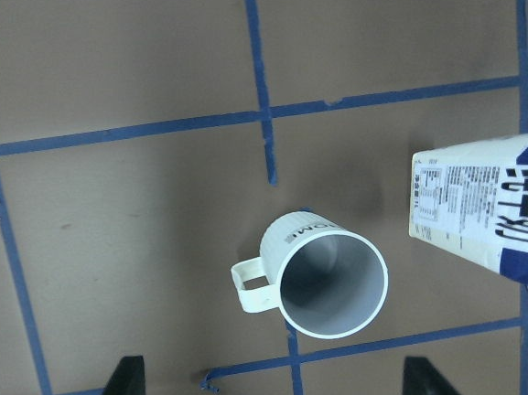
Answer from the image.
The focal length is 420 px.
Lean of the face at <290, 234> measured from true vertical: 1 degree
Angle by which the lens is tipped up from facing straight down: 11 degrees
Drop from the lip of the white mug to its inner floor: 9.3 cm
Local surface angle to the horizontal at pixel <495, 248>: 87 degrees
